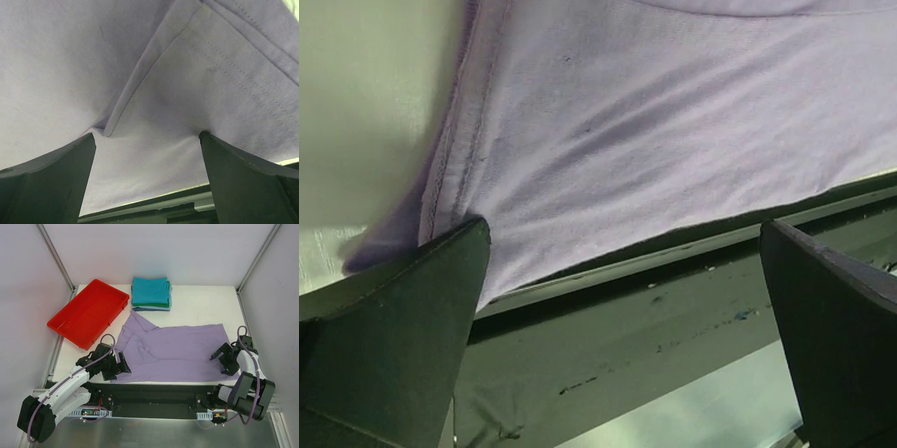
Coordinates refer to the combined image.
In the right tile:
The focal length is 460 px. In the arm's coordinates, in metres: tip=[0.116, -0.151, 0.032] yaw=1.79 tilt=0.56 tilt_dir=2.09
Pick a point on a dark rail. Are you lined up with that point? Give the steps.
Dark rail: at (718, 320)
Where the gripper would land: (591, 189)
Offset right in the picture ~ 0.080 m
Offset up in the picture ~ -0.153 m
Picture right, in the arm's axes = (cos(yaw), sin(yaw)) = (cos(1.79), sin(1.79)) = (-0.217, 0.976)
Picture up, in the arm's axes = (-sin(yaw), cos(yaw)) = (-0.976, -0.217)
Move = offset right * picture right + offset up * picture up = 0.080 * (-0.217, 0.976) + (-0.153) * (-0.976, -0.217) = (0.132, 0.111) m
New position = tip + move = (0.116, -0.151) + (0.132, 0.111) = (0.248, -0.040) m
Length of the move = sqrt(0.132**2 + 0.111**2) = 0.172 m
Lined up (within 0.02 m)? 0.172 >= 0.02, so no
